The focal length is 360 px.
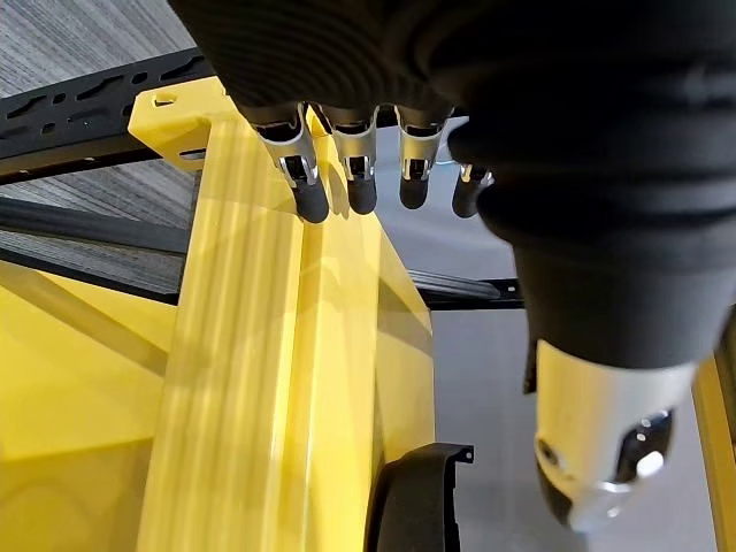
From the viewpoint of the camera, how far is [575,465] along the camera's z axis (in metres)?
0.07

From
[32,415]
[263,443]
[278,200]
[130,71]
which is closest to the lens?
[263,443]

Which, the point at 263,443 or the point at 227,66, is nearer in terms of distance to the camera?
the point at 227,66

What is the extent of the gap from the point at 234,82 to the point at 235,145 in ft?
0.33

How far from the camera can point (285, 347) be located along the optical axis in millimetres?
138

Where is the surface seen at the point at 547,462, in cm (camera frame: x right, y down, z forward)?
(3.6, 3.5, 7.6)

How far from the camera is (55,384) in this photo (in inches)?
15.17

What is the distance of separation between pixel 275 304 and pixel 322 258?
0.03m

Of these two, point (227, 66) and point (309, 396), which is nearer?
point (227, 66)

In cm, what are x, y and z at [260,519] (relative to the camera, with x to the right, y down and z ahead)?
(-3.9, 7.5, 12.1)

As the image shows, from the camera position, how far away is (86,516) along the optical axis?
1.273ft

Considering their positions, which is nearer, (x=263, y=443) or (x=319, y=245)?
(x=263, y=443)

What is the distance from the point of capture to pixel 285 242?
147 mm

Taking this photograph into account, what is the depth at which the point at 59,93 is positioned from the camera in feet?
0.72

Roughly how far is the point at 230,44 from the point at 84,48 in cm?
85.3

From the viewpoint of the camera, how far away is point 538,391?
71 millimetres

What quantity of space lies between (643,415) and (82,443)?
528 mm

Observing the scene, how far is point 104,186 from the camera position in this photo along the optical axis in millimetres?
667

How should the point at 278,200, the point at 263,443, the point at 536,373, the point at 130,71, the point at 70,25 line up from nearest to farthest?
the point at 536,373
the point at 263,443
the point at 278,200
the point at 130,71
the point at 70,25

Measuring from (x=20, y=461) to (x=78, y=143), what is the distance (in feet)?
1.13

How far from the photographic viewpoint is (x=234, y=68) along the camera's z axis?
74mm

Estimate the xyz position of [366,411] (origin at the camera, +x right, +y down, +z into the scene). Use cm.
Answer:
(-0.5, 6.3, 19.8)

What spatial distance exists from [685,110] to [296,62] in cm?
6.4
